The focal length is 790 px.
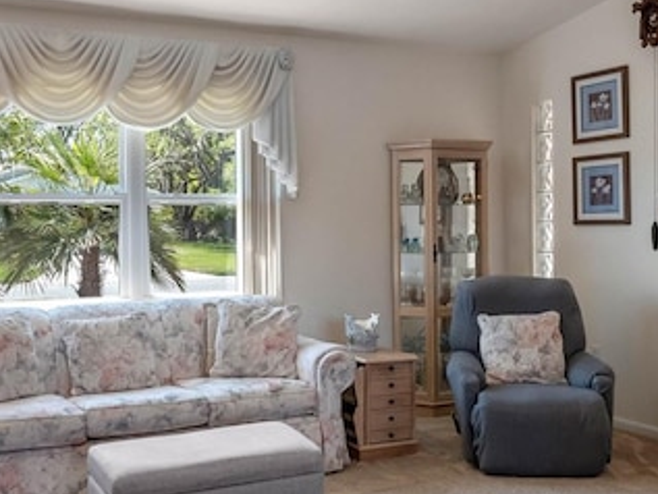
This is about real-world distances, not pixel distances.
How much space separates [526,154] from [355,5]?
1.75 metres

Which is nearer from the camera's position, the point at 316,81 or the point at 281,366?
the point at 281,366

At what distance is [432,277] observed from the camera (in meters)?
5.17

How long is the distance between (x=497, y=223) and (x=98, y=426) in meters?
3.39

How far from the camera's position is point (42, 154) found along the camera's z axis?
14.6 feet

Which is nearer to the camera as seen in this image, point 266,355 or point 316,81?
point 266,355

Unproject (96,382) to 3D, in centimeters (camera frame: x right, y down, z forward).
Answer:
(-116, 67, 390)

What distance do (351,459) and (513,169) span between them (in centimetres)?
252

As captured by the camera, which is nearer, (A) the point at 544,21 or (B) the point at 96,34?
(B) the point at 96,34

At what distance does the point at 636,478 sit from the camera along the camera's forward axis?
397 centimetres

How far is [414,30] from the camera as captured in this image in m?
5.14

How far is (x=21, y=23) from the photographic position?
424 cm

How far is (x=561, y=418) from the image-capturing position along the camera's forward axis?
3.91 meters

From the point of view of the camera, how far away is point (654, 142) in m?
4.60

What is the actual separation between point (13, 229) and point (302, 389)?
187cm

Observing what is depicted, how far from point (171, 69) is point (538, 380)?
2.71 meters

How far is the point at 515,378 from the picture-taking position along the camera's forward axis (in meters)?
4.28

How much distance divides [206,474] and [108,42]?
8.60 feet

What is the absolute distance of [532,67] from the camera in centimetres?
549

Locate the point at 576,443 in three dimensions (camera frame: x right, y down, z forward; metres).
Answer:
(1.19, 0.94, 3.92)

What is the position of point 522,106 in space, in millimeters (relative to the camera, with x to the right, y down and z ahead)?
(1367, -1003, 5598)
